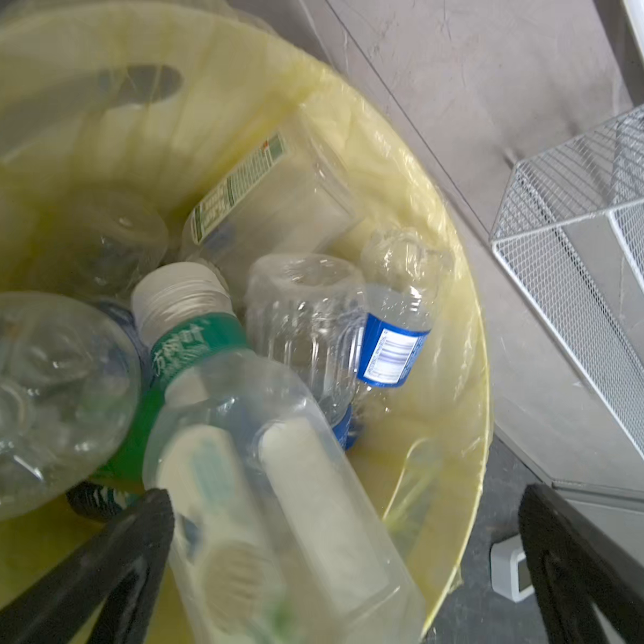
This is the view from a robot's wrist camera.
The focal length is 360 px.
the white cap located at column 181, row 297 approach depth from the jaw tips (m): 0.088
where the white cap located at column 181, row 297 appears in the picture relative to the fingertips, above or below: above
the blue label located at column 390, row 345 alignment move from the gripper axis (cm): right by 2.8; down by 2.9
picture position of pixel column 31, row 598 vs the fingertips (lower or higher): lower
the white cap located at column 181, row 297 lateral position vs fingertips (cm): left by 7.5
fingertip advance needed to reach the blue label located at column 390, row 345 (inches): 4.8
